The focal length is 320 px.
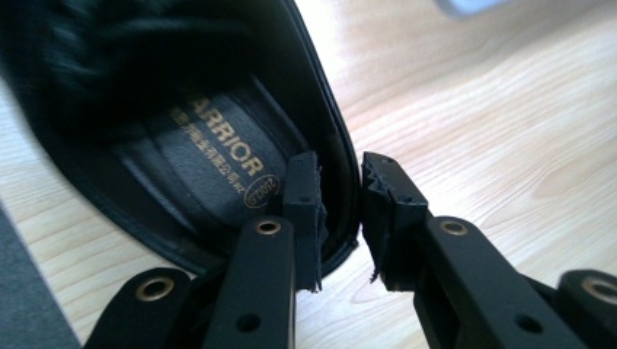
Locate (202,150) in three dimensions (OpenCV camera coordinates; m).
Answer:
(-0.058, -0.013, 0.173)

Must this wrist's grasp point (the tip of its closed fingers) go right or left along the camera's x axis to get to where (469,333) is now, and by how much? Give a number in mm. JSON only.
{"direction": "right", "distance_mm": 18}

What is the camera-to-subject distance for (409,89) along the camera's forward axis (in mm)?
216

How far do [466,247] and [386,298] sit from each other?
16.8 centimetres

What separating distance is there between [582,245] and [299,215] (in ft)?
1.056

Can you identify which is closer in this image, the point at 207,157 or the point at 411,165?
the point at 207,157

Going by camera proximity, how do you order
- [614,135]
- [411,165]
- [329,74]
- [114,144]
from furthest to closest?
[614,135]
[411,165]
[329,74]
[114,144]

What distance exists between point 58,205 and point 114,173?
0.030 metres

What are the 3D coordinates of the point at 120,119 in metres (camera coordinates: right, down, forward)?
(-0.099, -0.029, 0.164)

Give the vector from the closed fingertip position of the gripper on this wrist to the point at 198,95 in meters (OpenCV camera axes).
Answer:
(-0.070, -0.045, 0.060)

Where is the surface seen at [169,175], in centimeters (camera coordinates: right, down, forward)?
(-7.6, 0.0, 17.2)

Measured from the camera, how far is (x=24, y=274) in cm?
16.0

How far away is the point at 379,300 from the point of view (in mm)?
218

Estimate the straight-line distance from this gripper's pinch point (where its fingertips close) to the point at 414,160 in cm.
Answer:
12.6

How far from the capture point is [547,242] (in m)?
0.267

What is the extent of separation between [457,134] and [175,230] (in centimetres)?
20.0

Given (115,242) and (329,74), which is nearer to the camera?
(115,242)

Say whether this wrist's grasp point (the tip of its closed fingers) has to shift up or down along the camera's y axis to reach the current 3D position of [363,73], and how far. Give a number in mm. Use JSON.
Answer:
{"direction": "up", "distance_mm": 68}

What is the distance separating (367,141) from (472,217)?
0.106 metres

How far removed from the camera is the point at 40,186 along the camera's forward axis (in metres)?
0.155

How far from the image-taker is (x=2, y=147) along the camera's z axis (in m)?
0.150

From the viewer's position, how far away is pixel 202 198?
175mm

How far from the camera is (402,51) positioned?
0.212 metres

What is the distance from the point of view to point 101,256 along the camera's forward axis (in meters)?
0.165

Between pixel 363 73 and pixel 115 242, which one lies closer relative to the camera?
pixel 115 242

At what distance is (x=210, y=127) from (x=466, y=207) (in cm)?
19.1

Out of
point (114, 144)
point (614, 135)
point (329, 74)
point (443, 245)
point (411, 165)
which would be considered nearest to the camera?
point (443, 245)
